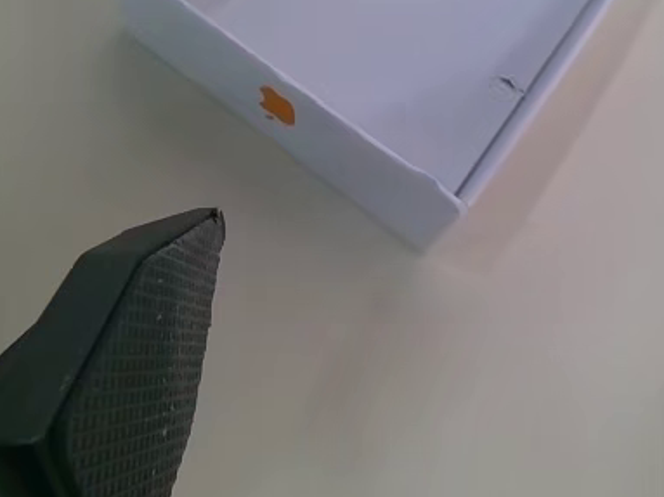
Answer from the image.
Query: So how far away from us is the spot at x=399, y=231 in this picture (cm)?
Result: 17.4 cm
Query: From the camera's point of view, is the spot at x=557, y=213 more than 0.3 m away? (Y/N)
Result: N
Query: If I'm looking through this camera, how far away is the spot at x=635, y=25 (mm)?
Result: 225 mm
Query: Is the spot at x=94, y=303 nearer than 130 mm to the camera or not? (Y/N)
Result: Y
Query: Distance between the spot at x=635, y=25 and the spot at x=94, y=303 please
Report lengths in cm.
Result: 21.7 cm
